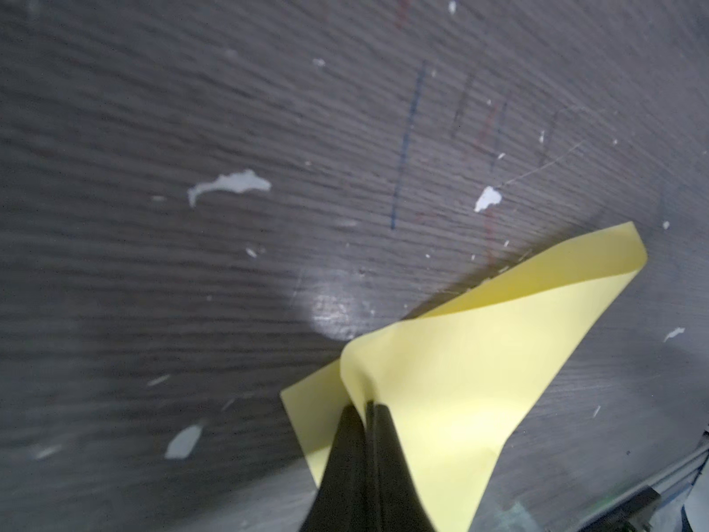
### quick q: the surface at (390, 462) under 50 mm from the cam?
Nope

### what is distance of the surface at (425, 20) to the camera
67 mm

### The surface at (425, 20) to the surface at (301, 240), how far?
56 mm

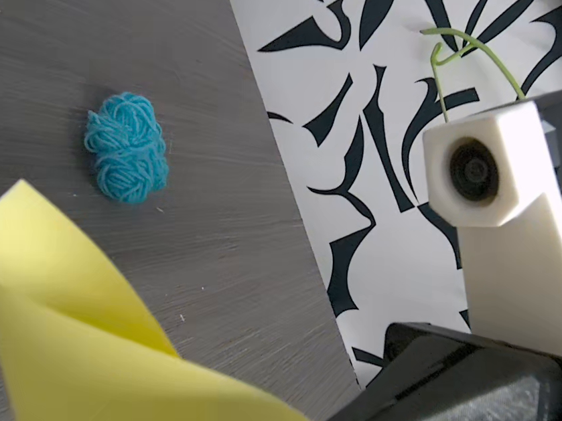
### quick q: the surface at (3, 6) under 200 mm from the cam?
Nope

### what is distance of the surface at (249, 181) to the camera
613 mm

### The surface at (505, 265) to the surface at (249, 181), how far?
486 mm

